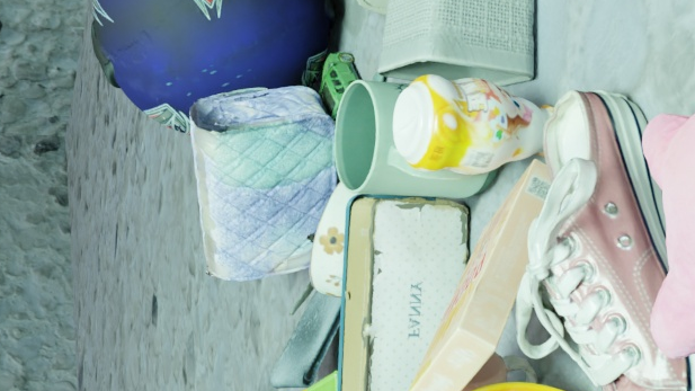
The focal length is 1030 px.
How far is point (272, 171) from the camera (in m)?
0.977
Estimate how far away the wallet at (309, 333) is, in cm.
100.2
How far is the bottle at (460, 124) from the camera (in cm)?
67.7
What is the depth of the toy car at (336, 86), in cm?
102.7
